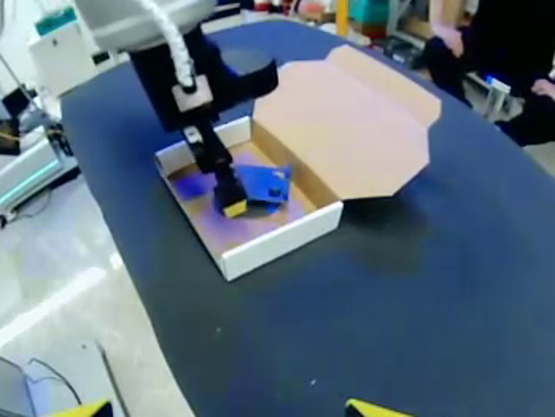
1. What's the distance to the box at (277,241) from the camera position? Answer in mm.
333 mm
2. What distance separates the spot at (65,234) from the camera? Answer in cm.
135.4 cm
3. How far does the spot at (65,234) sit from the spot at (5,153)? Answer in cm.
61.5 cm
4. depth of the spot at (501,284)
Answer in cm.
33.5 cm
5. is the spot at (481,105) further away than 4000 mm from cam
Nope
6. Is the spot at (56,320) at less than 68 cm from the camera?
Nope
